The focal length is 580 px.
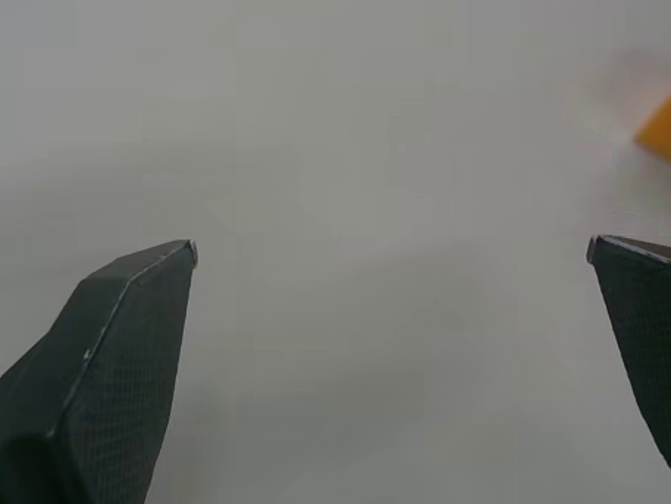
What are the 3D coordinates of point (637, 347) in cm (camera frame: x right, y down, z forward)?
(4.4, 1.4, 8.6)

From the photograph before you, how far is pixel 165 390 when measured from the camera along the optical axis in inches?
3.21

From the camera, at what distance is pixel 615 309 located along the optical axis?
92mm

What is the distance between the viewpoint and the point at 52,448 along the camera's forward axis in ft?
0.191

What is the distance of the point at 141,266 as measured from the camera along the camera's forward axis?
3.15 inches

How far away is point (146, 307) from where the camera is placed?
7.7cm

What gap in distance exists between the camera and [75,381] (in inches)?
2.42

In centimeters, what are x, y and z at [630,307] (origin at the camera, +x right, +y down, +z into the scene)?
(4.5, 0.8, 8.8)

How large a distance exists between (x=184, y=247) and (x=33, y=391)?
3.9 centimetres

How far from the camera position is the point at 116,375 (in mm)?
68

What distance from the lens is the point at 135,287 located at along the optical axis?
0.074m

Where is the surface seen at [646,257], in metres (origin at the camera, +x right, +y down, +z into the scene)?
(0.045, 0.001, 0.084)

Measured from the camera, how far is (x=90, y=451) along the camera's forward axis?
0.205 feet
